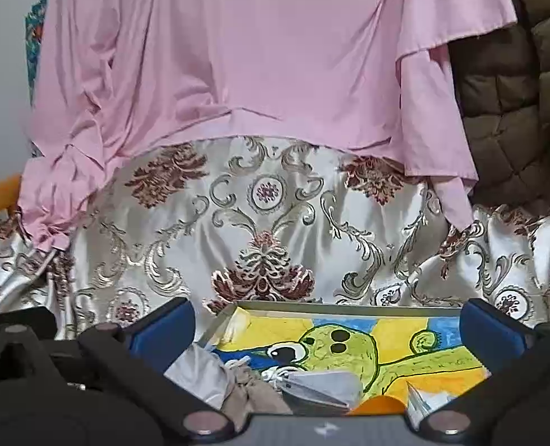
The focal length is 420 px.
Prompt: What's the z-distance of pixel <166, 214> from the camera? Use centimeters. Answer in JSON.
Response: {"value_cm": 64.9}

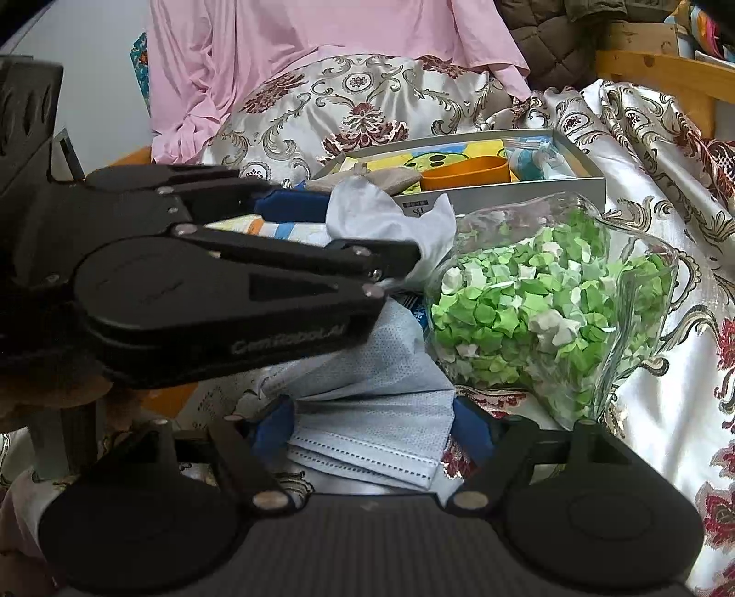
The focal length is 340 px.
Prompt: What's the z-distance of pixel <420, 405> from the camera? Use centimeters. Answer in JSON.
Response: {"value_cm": 13.3}

